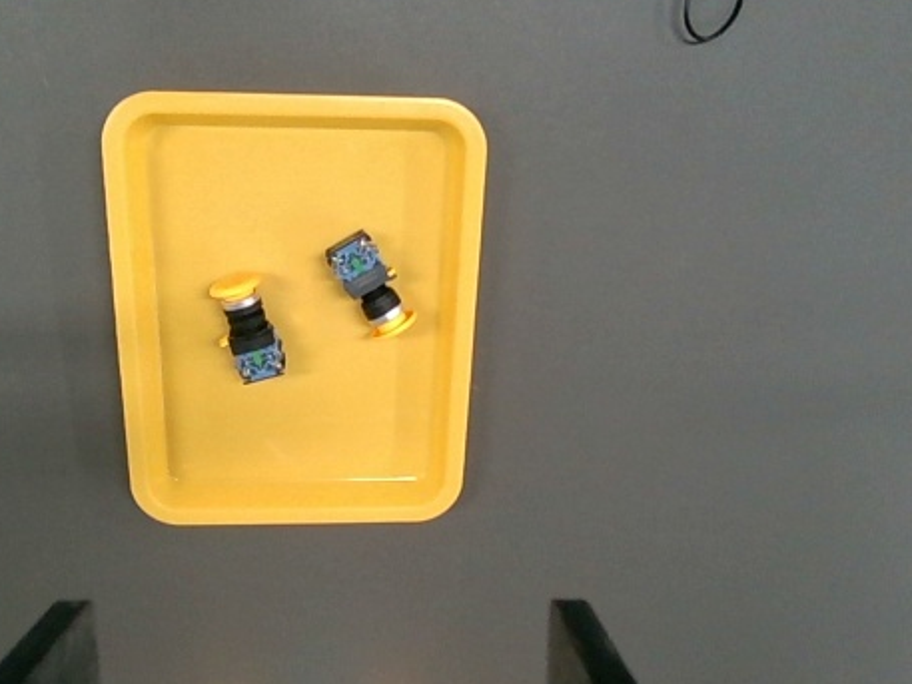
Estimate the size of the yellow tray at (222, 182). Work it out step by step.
Real size ≈ 33.2 cm
Edges: (293, 96), (293, 521)
Apparent size = 521 - 96 = 425 px
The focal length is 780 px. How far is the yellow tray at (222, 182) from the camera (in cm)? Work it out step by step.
Distance = focal length · real size / apparent size = 780 · 33.2 / 425 = 60.9 cm
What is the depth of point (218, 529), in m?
0.662
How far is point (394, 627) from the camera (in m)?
0.707
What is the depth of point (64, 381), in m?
0.611
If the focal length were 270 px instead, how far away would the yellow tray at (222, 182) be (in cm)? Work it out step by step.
Distance = focal length · real size / apparent size = 270 · 33.2 / 425 = 21.1 cm
